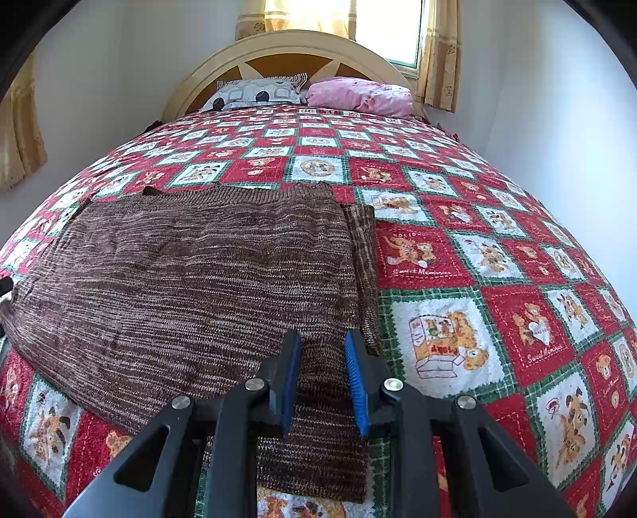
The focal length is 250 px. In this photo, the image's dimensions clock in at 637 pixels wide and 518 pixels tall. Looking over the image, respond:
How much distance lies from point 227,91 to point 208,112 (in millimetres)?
183

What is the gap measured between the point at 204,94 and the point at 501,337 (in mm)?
1920

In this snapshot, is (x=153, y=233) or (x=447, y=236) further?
(x=447, y=236)

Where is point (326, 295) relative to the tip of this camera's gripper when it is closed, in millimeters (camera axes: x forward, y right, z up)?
(17, 2, 24)

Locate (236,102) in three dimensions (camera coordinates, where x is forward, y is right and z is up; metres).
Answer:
(1.054, -0.471, 0.953)

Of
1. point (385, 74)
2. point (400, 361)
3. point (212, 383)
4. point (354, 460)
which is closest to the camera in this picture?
point (354, 460)

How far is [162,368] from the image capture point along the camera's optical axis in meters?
0.103

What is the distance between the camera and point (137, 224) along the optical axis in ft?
0.670

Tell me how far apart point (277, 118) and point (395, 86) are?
810 millimetres

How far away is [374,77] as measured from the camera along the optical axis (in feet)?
3.816

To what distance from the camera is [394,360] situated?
0.127m

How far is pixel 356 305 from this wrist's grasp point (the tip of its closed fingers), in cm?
2.9

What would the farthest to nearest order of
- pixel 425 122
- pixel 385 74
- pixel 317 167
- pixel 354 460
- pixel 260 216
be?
1. pixel 425 122
2. pixel 385 74
3. pixel 317 167
4. pixel 260 216
5. pixel 354 460

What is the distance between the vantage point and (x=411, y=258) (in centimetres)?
20.0

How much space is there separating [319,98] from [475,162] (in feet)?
2.833

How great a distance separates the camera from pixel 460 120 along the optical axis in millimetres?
1344

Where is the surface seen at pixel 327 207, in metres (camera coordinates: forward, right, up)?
(0.218, 0.006, 0.061)

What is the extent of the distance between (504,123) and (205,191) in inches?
82.46

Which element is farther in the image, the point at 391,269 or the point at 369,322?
the point at 391,269

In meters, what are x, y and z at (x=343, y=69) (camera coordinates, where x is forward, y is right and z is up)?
(1.148, 0.144, 1.297)

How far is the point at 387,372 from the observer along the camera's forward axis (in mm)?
82

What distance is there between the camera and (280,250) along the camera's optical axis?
174 millimetres

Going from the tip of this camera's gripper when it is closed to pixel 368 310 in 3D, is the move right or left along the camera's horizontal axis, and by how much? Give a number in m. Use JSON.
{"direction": "right", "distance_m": 0.027}

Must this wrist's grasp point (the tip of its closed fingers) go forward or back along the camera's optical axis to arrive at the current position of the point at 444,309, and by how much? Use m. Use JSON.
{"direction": "forward", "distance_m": 0.026}

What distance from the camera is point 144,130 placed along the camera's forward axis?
51.50 inches

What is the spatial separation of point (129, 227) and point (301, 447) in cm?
26.4

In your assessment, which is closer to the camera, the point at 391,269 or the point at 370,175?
the point at 391,269
